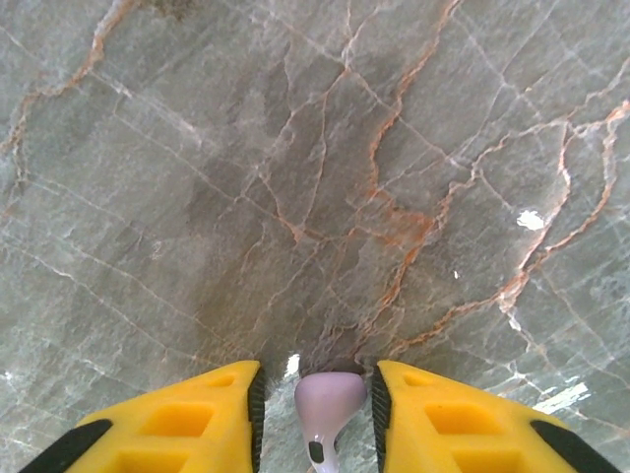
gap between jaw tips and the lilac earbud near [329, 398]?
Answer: 0.4 in.
